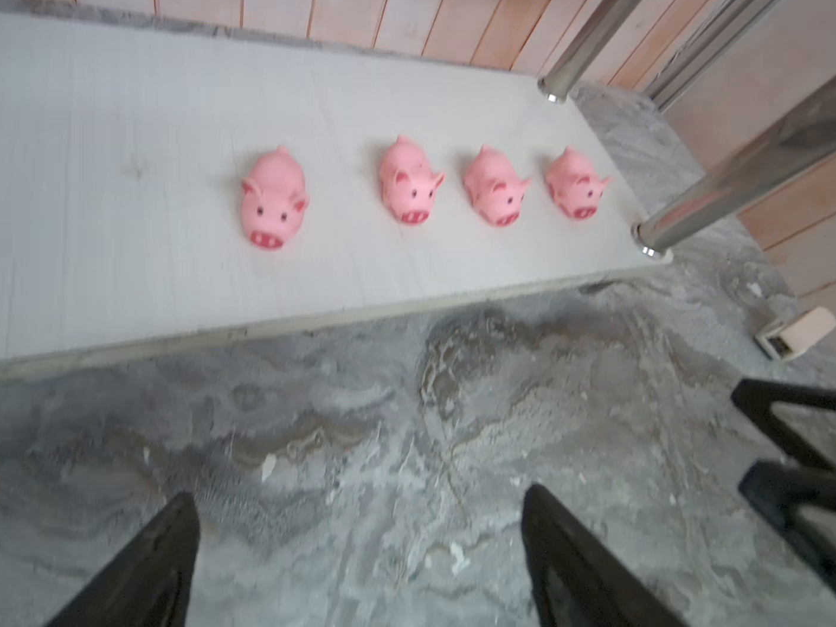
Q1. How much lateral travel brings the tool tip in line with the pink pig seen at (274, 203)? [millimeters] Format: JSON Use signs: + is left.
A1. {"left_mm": 41}

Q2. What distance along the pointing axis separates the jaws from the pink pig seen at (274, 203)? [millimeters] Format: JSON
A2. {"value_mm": 119}

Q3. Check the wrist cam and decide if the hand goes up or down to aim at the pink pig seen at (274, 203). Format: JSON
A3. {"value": "up"}

